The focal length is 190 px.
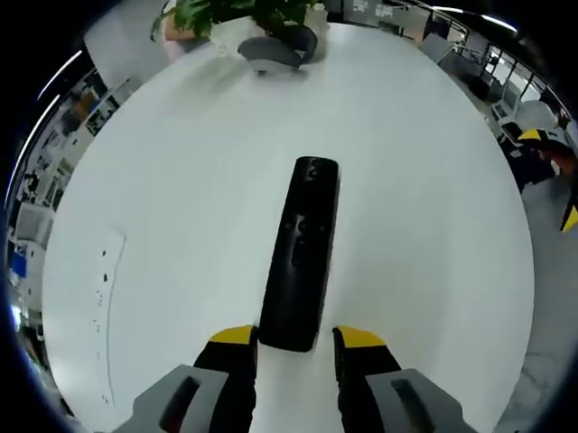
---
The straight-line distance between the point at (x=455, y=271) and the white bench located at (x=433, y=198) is 8 cm.
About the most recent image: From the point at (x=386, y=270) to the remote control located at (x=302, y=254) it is 7 cm.
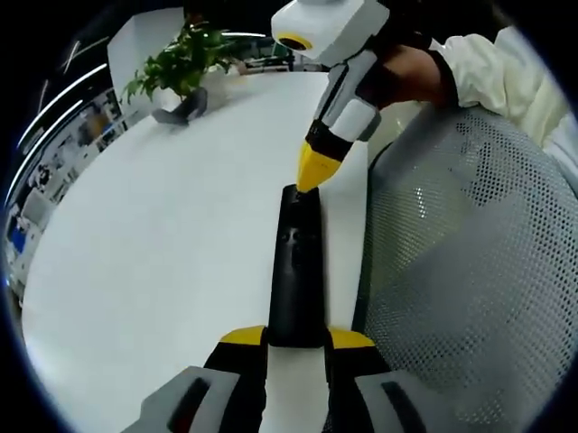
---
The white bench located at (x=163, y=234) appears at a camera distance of 19 cm.
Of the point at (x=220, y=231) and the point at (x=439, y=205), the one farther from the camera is the point at (x=220, y=231).
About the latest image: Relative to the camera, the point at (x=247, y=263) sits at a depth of 17 cm.
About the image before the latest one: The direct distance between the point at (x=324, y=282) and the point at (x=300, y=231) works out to 4 cm.
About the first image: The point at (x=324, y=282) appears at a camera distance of 14 cm.
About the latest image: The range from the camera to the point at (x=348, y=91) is 10 cm.
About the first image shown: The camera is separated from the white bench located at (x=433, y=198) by 17 cm.
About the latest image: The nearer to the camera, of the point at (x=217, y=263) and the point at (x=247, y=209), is the point at (x=217, y=263).
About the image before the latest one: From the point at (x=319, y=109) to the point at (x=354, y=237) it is 18 cm.
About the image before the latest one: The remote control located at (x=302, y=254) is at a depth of 14 cm.
